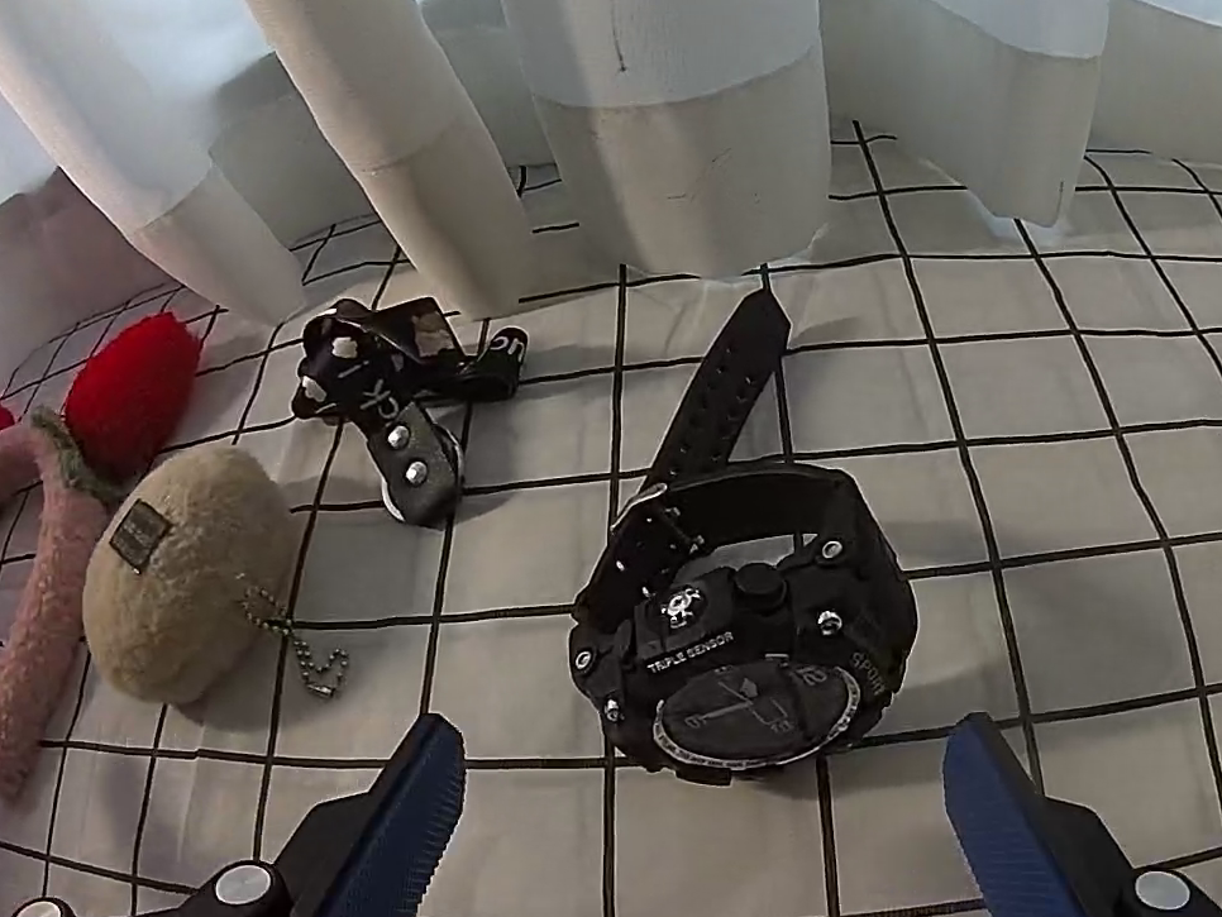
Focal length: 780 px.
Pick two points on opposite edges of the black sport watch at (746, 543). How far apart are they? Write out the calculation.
True size: about 6.4 cm
Endpoints: (574, 623), (860, 491)
Size in the image = sqrt((860 - 574)^2 + (623 - 491)^2) = 315 px
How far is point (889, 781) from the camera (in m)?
0.16
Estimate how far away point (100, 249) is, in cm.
29.5
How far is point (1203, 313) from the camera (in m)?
0.22
